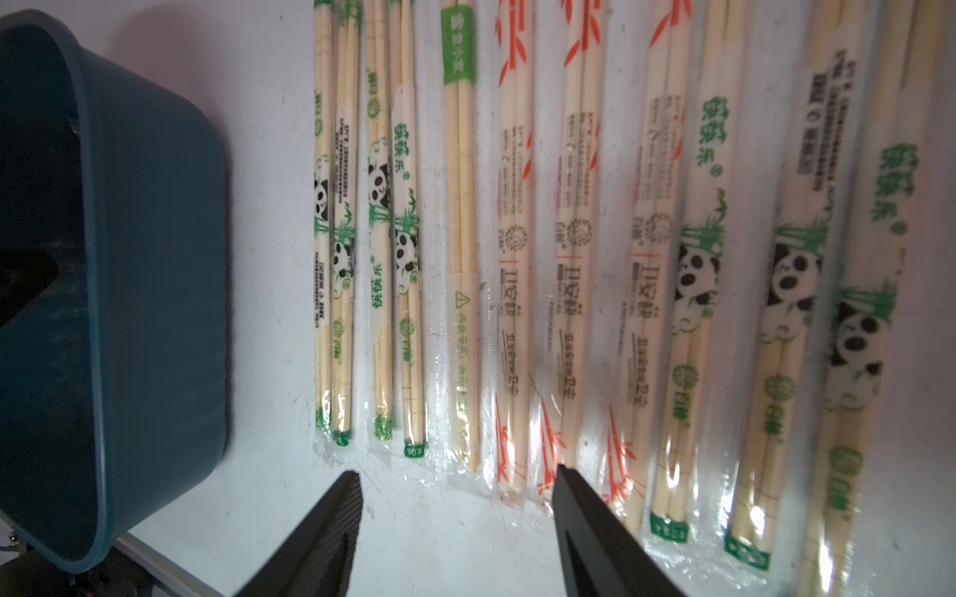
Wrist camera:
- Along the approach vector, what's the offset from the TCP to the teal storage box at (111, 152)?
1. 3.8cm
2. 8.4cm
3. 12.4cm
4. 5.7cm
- 2
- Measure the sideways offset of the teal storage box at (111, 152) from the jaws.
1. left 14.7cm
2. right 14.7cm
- 1
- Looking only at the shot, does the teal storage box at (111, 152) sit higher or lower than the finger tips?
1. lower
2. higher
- 2
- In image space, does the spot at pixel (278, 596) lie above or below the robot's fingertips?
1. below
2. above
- 1
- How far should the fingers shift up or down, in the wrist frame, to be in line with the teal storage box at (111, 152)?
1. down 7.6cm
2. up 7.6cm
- 2
